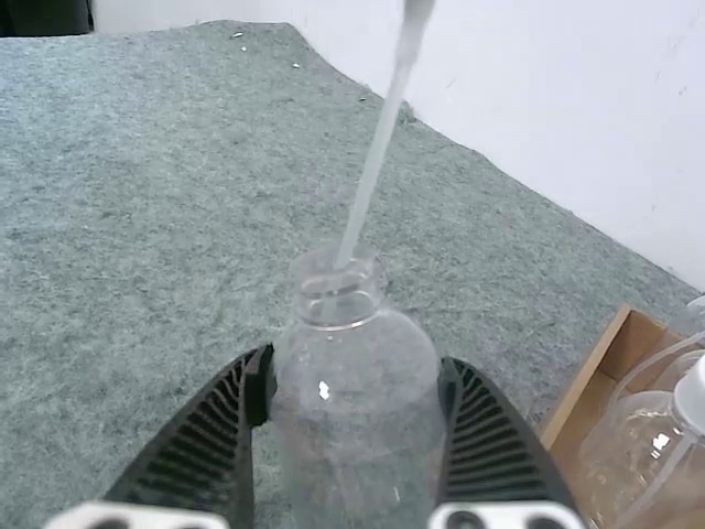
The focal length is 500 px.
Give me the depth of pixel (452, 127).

51.5cm or so.

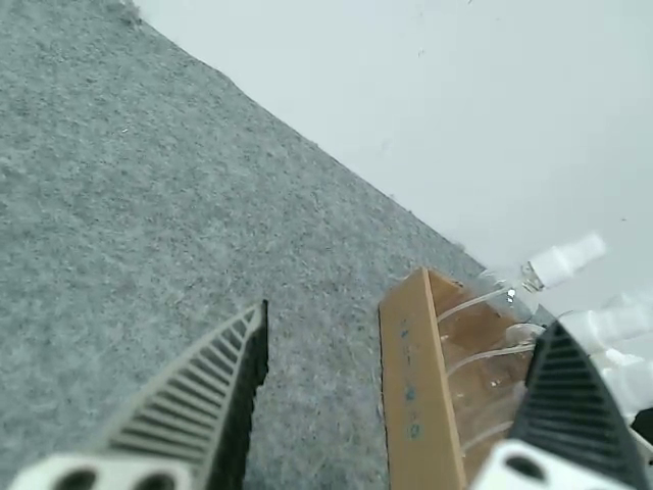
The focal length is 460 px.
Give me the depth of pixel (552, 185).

54.3cm or so.

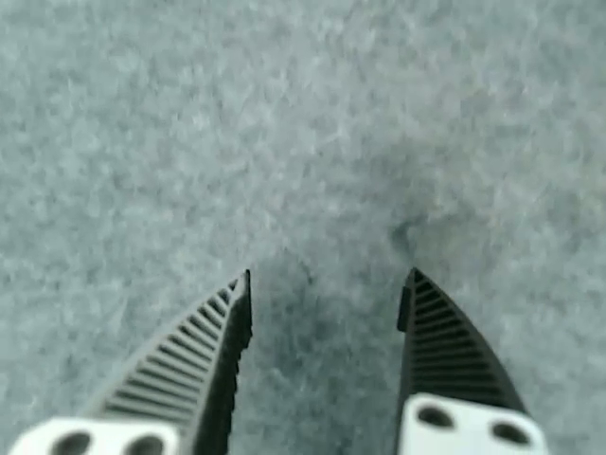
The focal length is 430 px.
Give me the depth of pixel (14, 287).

14.4cm or so.

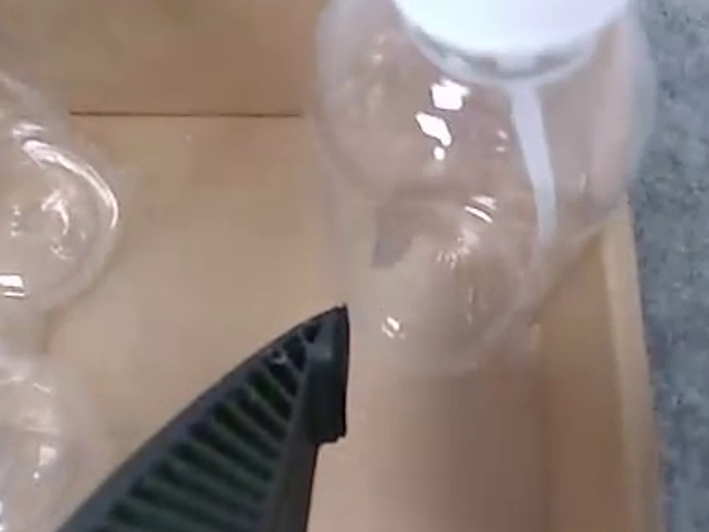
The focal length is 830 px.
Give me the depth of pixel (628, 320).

14.4cm or so.

